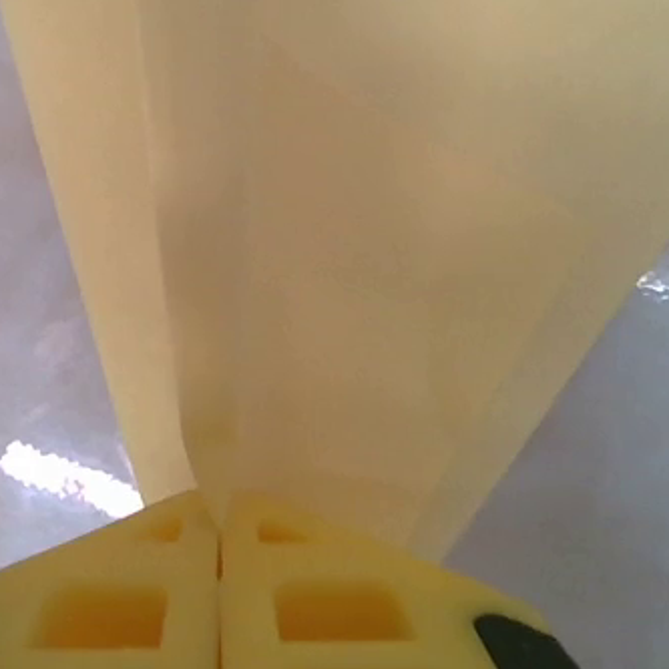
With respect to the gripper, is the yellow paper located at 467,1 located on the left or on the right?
right
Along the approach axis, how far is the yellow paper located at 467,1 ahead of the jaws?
2.6 cm
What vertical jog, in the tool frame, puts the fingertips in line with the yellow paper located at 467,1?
up: 5.7 cm
